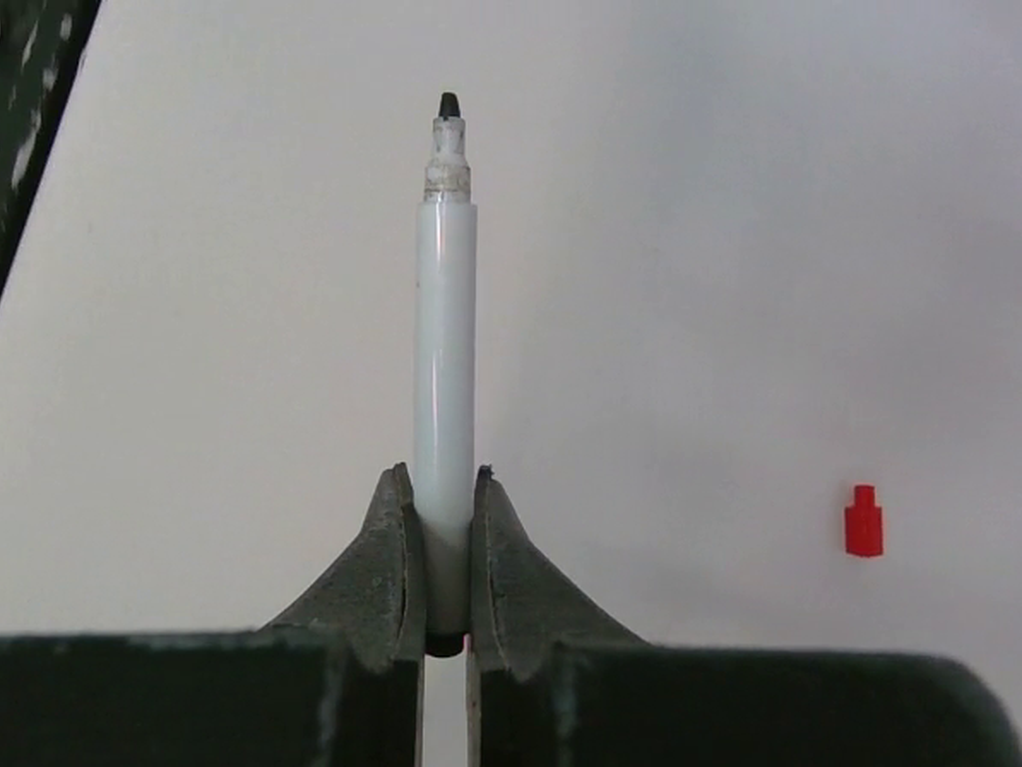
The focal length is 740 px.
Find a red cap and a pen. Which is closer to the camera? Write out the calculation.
Red cap: at (861, 514), depth: about 35.2 cm
Pen: at (444, 478), depth: about 11.3 cm
Depths: 11.3 < 35.2
Closer: pen
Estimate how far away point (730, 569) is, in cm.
33.7
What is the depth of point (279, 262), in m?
0.27
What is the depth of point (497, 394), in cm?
29.7
